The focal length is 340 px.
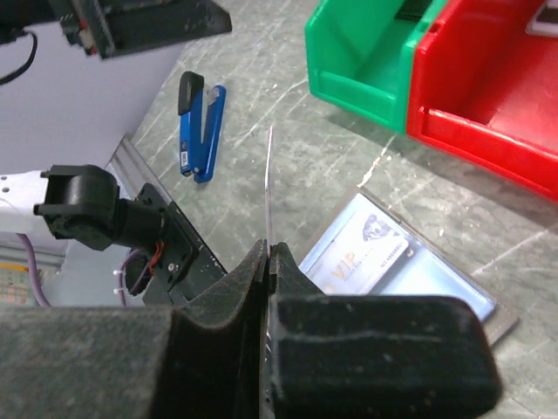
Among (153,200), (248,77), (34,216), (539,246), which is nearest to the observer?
(539,246)

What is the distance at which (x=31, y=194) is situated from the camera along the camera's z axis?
1.208 feet

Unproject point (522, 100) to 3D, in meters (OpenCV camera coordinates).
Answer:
(0.172, -0.077, 0.246)

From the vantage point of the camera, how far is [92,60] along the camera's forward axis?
59.0 cm

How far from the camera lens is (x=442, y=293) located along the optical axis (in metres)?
0.239

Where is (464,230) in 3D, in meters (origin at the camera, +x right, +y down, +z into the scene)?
(0.129, 0.017, 0.247)

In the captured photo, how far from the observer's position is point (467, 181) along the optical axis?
25.5cm

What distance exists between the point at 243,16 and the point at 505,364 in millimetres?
553

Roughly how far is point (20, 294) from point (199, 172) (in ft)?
1.912

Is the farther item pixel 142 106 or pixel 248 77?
pixel 142 106

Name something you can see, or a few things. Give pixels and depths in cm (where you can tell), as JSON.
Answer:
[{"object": "pale VIP credit card", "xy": [377, 251], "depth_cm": 27.7}, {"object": "thin pale credit card", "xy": [268, 188]}]

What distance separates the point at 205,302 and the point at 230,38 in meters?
0.548

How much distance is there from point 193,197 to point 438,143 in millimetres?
332

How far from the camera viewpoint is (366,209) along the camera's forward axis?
29.3 centimetres

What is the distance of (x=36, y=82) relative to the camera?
0.563m

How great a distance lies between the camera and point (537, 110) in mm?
238

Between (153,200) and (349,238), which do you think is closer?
(349,238)

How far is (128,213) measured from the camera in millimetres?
435
